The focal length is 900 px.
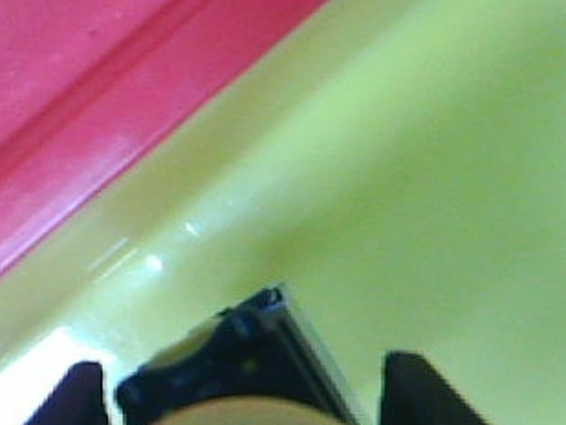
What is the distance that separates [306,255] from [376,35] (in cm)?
4.9

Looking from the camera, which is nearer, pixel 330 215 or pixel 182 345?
pixel 182 345

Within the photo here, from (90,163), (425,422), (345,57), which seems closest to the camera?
(425,422)

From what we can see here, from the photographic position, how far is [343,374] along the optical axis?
0.20 meters

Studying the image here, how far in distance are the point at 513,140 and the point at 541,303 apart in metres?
0.04

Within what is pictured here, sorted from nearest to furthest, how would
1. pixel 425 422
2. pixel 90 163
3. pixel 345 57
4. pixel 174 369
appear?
pixel 425 422 → pixel 174 369 → pixel 90 163 → pixel 345 57

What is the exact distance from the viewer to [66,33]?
19.4 centimetres

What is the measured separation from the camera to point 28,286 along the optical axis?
0.587 ft

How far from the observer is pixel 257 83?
0.615 ft

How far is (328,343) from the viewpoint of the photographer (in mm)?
198

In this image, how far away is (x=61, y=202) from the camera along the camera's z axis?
166 millimetres

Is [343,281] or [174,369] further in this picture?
[343,281]

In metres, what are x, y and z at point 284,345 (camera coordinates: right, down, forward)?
(0.000, 0.018, 0.126)

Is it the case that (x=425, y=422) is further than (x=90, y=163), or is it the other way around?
(x=90, y=163)

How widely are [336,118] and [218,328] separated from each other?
0.262 feet

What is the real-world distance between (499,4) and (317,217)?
59 millimetres

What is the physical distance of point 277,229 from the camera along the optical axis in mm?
196

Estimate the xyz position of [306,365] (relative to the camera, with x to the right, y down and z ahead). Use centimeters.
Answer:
(0.3, 2.1, 12.7)

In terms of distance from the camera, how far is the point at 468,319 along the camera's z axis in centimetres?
19.7

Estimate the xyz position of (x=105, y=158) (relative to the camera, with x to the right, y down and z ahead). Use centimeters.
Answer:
(-3.3, -1.0, 16.6)

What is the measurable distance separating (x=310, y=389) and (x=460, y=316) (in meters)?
0.08

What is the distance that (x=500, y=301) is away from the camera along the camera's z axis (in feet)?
0.65

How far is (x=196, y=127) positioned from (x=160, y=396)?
70 mm
